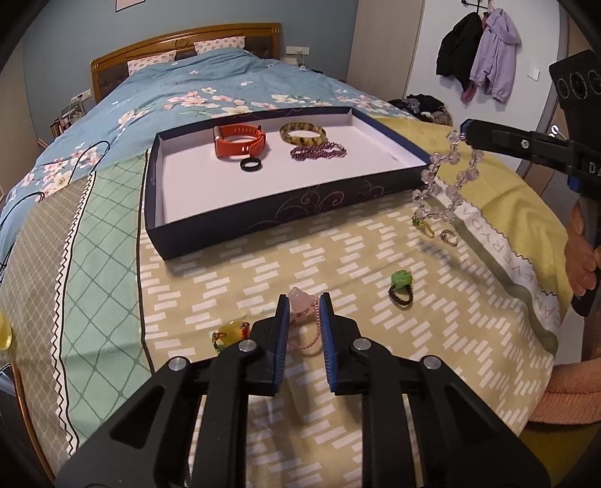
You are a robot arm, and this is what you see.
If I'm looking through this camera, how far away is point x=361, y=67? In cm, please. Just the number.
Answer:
190.6
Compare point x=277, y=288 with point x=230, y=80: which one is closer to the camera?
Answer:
point x=277, y=288
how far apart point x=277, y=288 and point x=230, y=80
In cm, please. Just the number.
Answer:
125.1
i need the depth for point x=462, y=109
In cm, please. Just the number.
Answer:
118.3
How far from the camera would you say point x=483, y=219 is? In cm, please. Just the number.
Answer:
21.8
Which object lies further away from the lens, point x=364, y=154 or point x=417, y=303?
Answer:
point x=364, y=154
